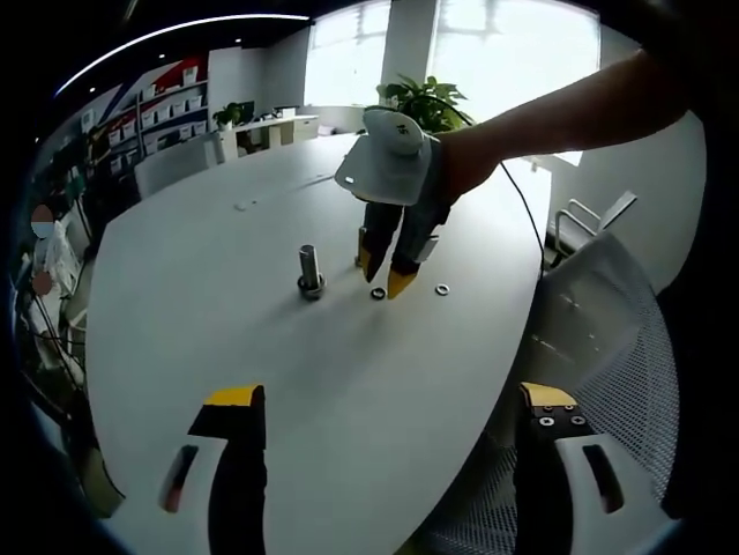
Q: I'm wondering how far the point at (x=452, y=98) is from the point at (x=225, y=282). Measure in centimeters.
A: About 101.8 centimetres.
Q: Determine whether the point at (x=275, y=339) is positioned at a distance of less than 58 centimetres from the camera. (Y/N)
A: Y.
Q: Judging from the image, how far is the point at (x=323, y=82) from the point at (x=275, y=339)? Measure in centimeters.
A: About 421.3 centimetres.
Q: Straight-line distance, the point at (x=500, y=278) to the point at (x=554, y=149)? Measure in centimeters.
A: About 22.4 centimetres.
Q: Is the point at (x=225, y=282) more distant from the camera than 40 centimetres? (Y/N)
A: N.
